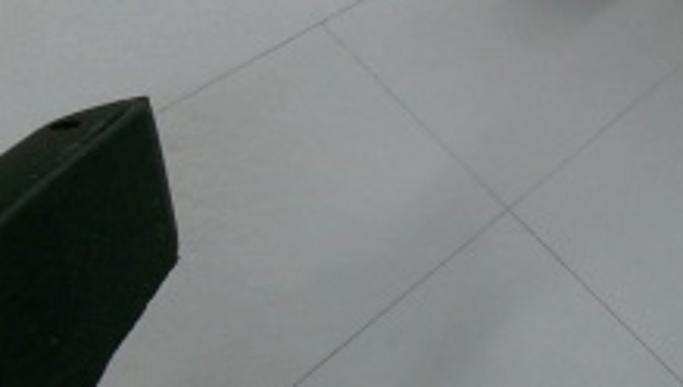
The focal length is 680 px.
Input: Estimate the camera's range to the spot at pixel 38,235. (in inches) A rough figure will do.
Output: 3
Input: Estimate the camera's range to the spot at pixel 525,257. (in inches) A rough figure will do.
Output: 8
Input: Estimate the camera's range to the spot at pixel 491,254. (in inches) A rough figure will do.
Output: 8
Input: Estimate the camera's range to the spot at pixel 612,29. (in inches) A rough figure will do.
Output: 9
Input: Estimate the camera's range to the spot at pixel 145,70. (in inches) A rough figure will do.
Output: 9
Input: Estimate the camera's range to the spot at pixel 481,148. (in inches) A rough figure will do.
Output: 8
